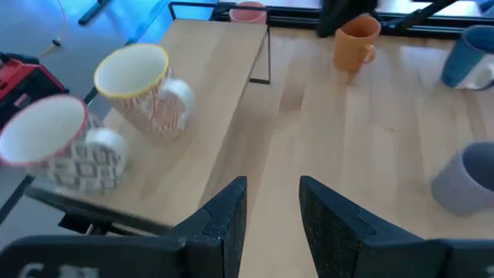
### Stitching this image onto the left end of a panorama, would the red-rimmed mug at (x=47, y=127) sit nearer the stitch line than the far edge?
no

### Turning the photo 90 degrees so its right edge becomes the bottom, would the handle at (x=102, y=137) be above or below the gripper?
above

### Which way, right or left, should a helper shove the red-rimmed mug, as seen by the camera, so the gap between it and the gripper grows?
left

### If the image were cropped to keep only x < width / 2, would the handle be cut out?
no

